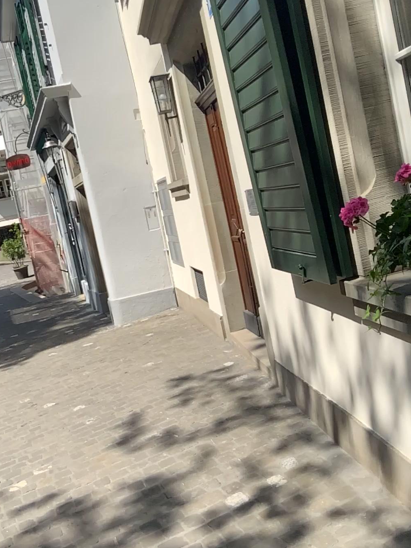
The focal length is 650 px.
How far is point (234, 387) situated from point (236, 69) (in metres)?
2.26

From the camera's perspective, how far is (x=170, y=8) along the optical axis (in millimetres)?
4431

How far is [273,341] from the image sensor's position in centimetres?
413

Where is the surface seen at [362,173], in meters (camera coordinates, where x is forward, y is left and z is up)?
(2.37, -0.57, 0.37)

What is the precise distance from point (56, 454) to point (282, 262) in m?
1.93

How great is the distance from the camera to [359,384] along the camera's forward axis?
275cm

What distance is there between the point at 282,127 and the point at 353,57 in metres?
0.37

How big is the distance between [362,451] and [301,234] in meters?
0.97

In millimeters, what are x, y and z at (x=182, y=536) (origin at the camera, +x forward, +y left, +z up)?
(2654, 95, -1066)

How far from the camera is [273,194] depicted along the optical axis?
285cm

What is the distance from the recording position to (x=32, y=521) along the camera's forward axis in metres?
3.12

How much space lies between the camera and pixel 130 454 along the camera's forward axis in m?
3.68

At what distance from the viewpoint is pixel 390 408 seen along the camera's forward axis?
97.4 inches

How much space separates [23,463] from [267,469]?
5.30 feet

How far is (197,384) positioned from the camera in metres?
4.62

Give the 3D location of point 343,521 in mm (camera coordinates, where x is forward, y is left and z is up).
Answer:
(2455, -519, -928)

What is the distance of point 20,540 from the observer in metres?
2.98
